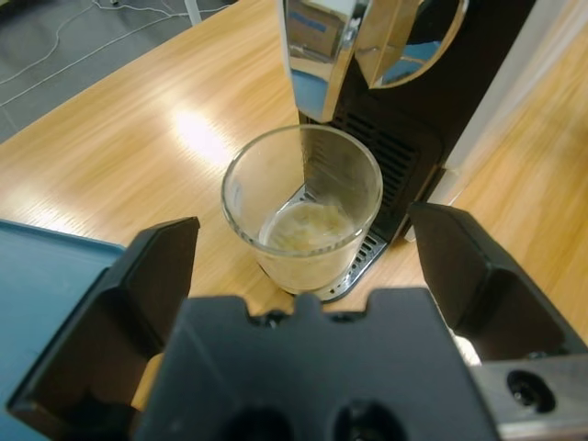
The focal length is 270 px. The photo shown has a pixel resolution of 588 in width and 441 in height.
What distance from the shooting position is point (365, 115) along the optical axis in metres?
0.121

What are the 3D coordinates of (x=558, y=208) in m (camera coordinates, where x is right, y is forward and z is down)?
(0.217, 0.226, -0.025)

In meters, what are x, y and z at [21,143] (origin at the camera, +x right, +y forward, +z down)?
(-0.312, 0.295, -0.105)

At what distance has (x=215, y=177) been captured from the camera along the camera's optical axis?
0.259 meters

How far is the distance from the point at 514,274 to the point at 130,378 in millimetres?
107

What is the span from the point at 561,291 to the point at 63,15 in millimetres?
3161

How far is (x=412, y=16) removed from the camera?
0.248 feet

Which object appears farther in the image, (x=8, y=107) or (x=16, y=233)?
(x=8, y=107)

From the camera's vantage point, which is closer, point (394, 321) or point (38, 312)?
point (394, 321)

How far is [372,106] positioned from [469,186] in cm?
17.3

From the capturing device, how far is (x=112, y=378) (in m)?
0.070

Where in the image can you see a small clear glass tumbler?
(303, 207)

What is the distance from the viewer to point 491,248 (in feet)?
0.254

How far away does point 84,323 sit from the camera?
0.206 feet

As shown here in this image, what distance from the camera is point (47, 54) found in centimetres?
172.9

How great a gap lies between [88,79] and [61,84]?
178 millimetres

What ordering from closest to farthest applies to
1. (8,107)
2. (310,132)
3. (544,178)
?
(310,132), (544,178), (8,107)

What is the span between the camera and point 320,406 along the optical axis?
40 mm
